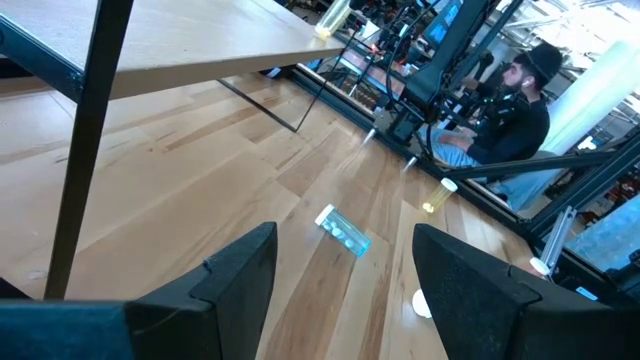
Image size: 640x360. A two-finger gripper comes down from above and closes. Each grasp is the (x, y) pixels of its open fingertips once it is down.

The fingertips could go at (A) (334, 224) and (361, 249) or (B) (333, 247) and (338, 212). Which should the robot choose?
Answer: B

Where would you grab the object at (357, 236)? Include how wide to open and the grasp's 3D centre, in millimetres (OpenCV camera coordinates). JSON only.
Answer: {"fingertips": [[313, 216], [371, 250]], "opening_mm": 77, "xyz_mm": [23, 57, 364]}

